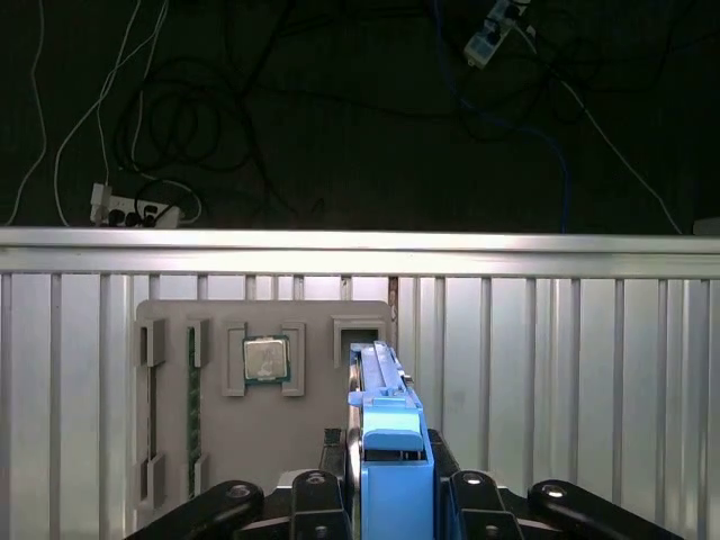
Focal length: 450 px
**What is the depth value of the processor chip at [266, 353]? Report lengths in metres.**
0.349 metres

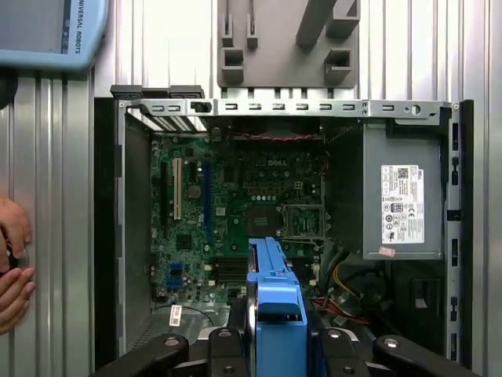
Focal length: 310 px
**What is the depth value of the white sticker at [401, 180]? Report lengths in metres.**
0.305 metres

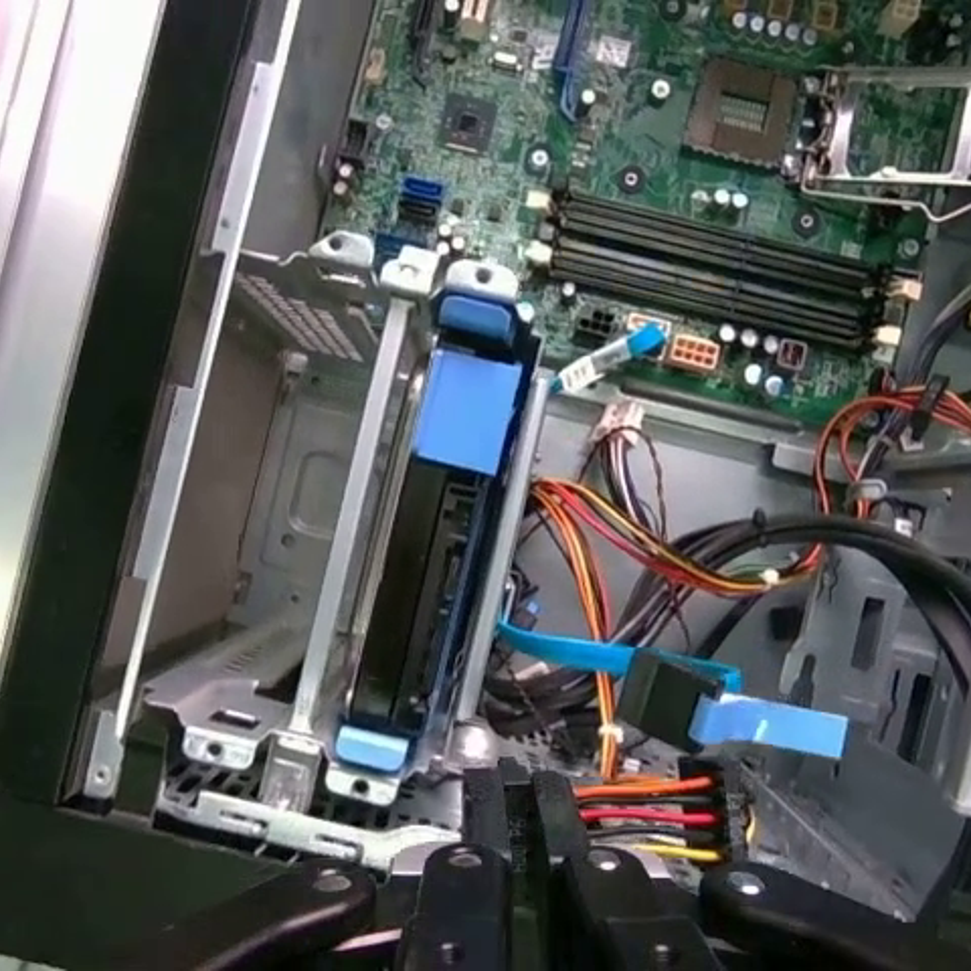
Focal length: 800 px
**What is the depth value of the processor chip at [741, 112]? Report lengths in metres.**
0.333 metres

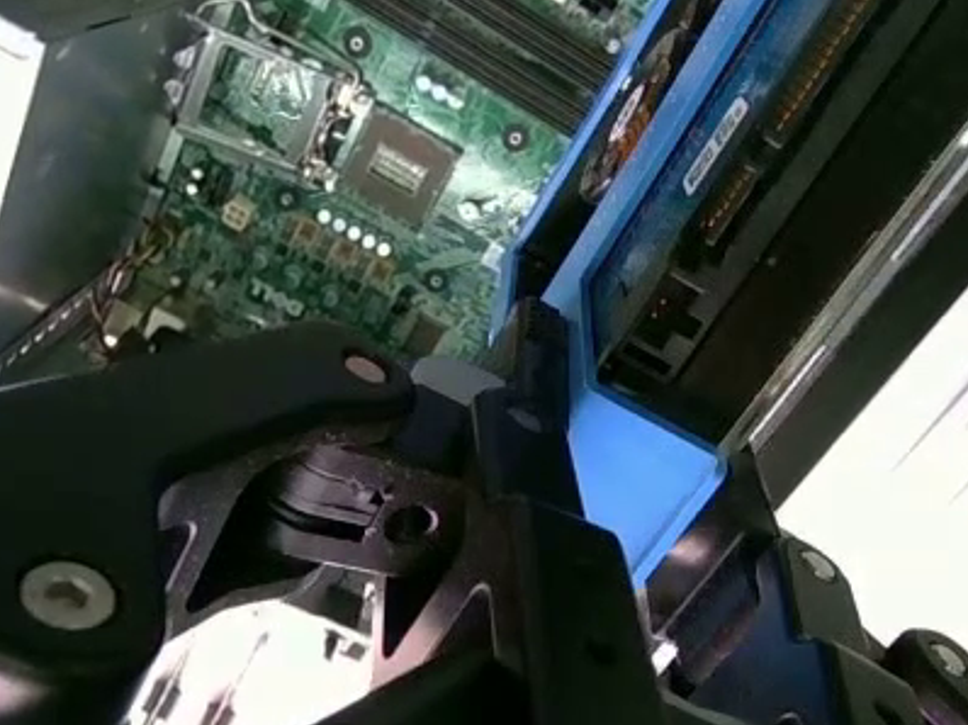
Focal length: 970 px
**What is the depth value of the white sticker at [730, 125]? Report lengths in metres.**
0.136 metres

